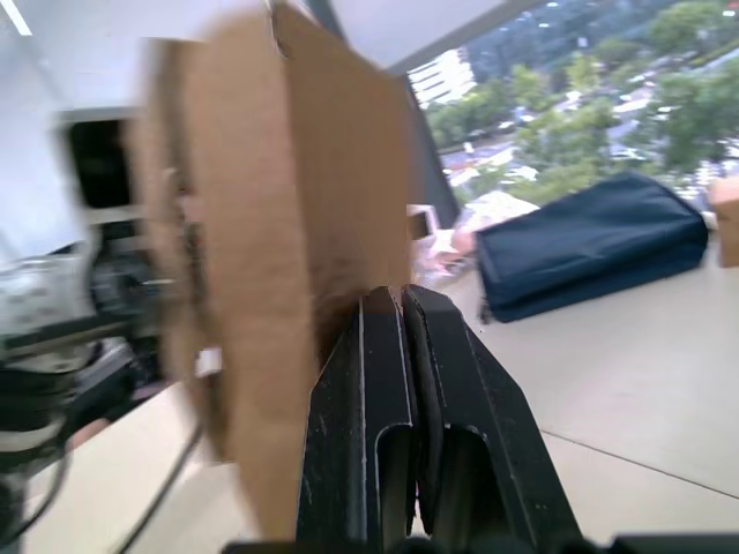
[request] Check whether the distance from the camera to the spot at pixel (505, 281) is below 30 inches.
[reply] yes
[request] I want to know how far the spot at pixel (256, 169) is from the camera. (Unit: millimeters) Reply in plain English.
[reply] The spot at pixel (256, 169) has a depth from the camera of 81 millimeters.
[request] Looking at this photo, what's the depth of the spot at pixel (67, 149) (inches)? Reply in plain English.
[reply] The spot at pixel (67, 149) has a depth from the camera of 7.2 inches.
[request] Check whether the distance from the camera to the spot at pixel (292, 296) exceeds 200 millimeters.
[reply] no
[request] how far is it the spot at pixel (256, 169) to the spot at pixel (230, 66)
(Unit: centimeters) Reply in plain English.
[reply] The vector from the spot at pixel (256, 169) to the spot at pixel (230, 66) has a length of 1.8 centimeters.
